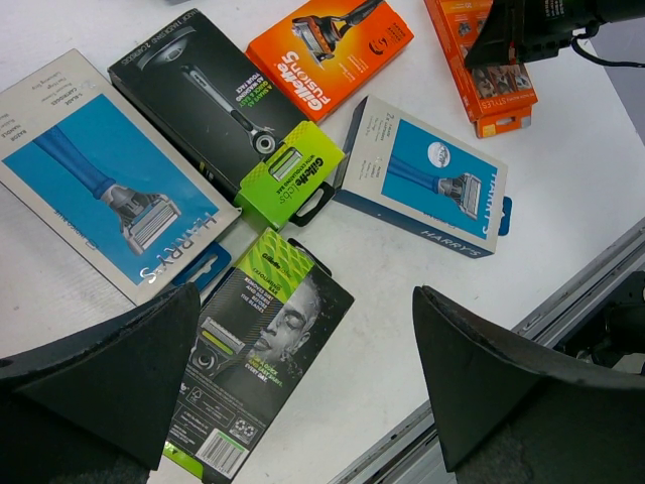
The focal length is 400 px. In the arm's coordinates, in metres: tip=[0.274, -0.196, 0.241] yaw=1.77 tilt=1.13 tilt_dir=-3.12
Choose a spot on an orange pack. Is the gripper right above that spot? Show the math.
Orange pack: at (333, 44)
Spot straight below the gripper: (239, 311)
Gap right in the picture ≈ 0.086 m
Gap up in the picture ≈ 0.279 m
Picture right, in the arm's axes = (cos(yaw), sin(yaw)) = (cos(1.77), sin(1.77)) = (-0.198, 0.980)
Picture up, in the arm's axes = (-sin(yaw), cos(yaw)) = (-0.980, -0.198)
Move = gap right × picture right + gap up × picture up = 0.086 × (-0.198, 0.980) + 0.279 × (-0.980, -0.198) = (-0.290, 0.029) m
Target = tip + move = (0.274, -0.196) + (-0.290, 0.029) = (-0.016, -0.167) m
Length of the move = √((-0.290)² + 0.029²) = 0.291 m
Lined up (within 0.02 m)? 0.291 ≥ 0.02, so no
